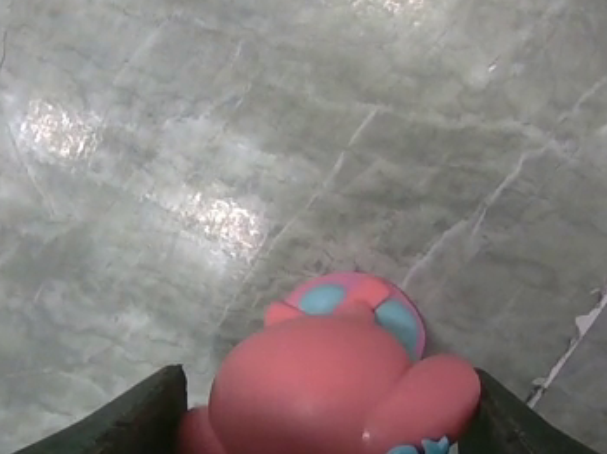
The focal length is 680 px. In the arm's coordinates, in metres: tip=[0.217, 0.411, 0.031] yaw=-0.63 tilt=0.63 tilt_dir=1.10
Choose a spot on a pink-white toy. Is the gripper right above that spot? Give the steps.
Pink-white toy: pixel (326, 430)
Where the gripper would land: (321, 386)
Offset right in the picture ≈ 0.008 m
Offset up in the picture ≈ 0.008 m (as if seen from straight overhead; perspective puts the point's pixel below the landing spot)
Picture right, in the arm's axes = (cos(yaw), sin(yaw)) = (cos(-0.63), sin(-0.63)) = (0.808, -0.589)
Picture up, in the arm's axes = (-sin(yaw), cos(yaw)) = (0.589, 0.808)
Move = offset right × picture right + offset up × picture up = 0.008 × (0.808, -0.589) + 0.008 × (0.589, 0.808) = (0.011, 0.002) m
Target = tip + move = (0.217, 0.411) + (0.011, 0.002) = (0.228, 0.413) m
Length of the move = √(0.011² + 0.002²) = 0.011 m
Lined up (within 0.02 m)? 0.011 < 0.02, so yes
